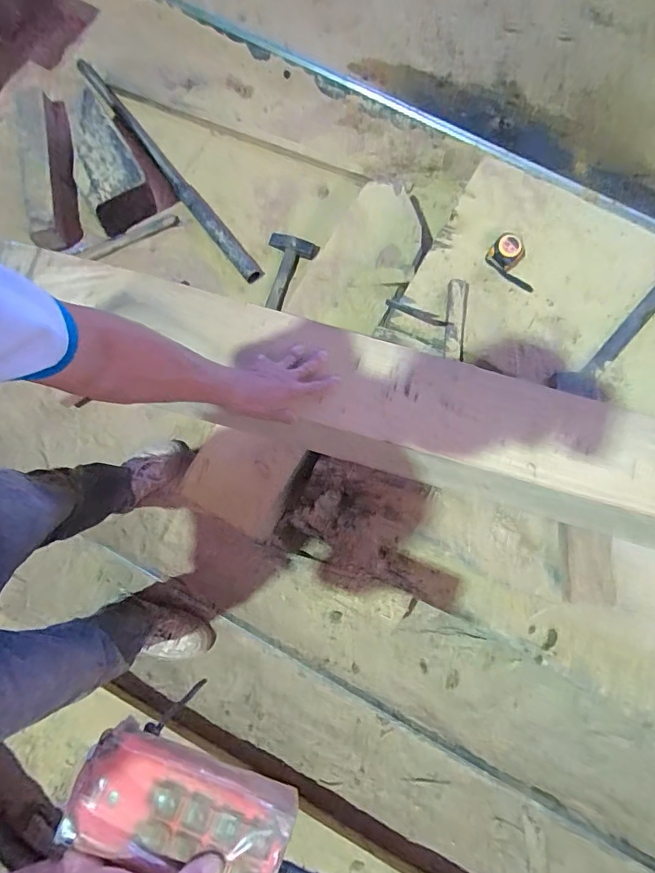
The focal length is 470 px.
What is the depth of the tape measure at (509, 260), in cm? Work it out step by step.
Opposite edges: (486, 251), (533, 291)
Real size ≈ 14.1 cm
Size in the image = √((533 − 486)² + (291 − 251)²) = 62 px
Depth = focal length × real size / size in the image = 470 × 14.1 / 62 = 106.9 cm
